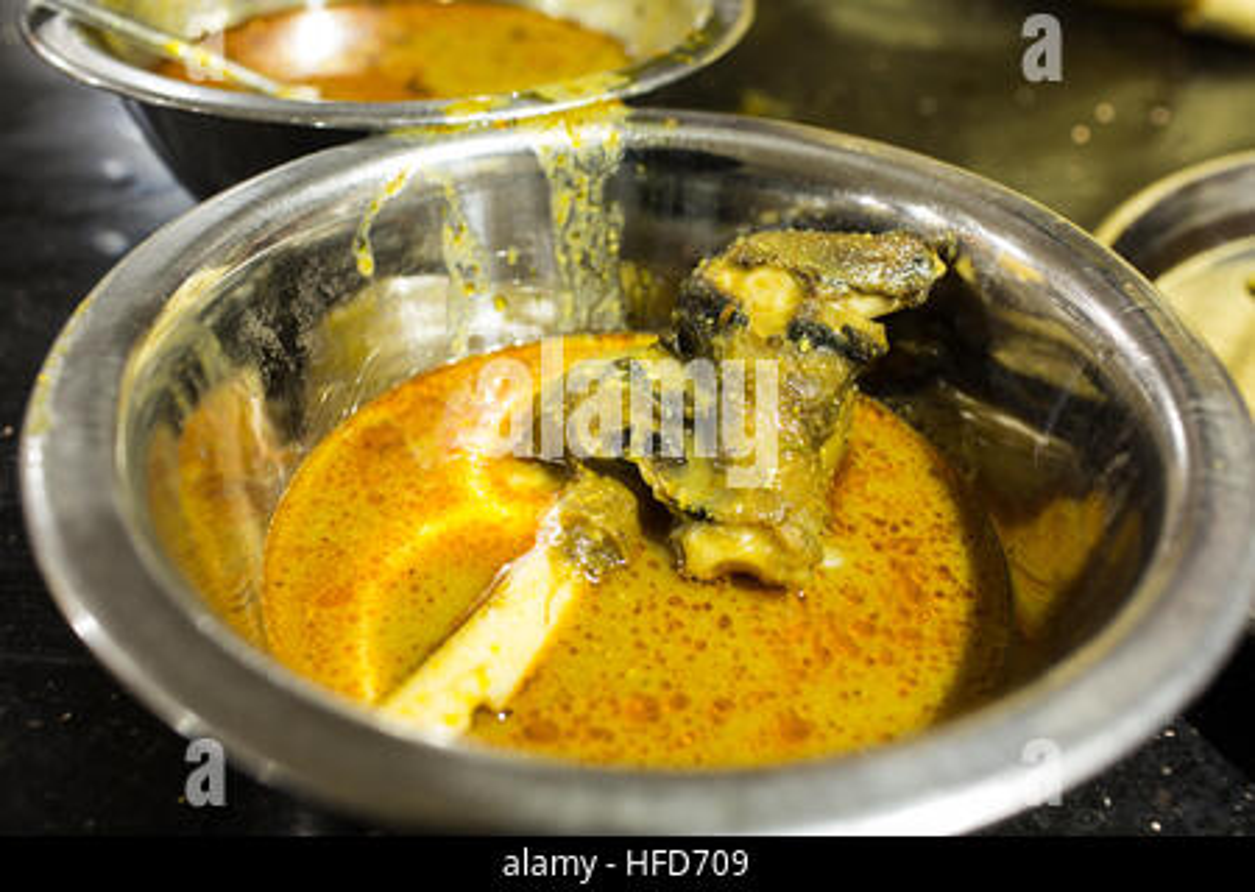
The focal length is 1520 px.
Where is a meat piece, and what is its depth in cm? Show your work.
Location: (768, 394)
Edge pixels: (681, 567), (846, 235)
Apparent size = √((846 − 681)² + (567 − 235)²) = 371 px
Physical size ≈ 5.5 cm
Depth = focal length × physical size / apparent size = 1520 × 5.5 / 371 = 22.5 cm
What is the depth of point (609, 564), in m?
0.224
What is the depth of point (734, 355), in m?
0.225
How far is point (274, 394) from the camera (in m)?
0.236
